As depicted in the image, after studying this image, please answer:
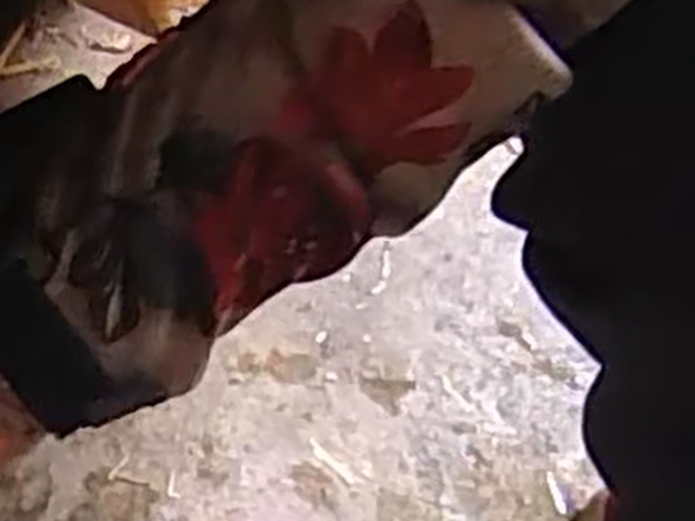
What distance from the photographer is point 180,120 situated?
29.8cm

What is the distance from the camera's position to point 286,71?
0.933 ft

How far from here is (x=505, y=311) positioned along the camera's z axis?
75.6 cm

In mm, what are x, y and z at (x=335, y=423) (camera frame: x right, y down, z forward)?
(-8, 95, 694)

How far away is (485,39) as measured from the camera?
27.9 cm

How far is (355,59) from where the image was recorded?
0.284m

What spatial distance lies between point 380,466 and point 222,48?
42.3 centimetres

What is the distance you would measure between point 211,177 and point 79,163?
0.134 ft

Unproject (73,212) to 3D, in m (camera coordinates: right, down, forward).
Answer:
(-0.069, -0.012, 0.295)

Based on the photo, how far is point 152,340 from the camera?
0.298m

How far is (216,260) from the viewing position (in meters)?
0.294

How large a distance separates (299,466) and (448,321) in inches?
5.36

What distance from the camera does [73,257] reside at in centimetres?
29.0

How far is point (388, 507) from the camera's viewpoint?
0.676 meters

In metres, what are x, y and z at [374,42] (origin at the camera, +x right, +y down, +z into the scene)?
(0.004, -0.049, 0.283)
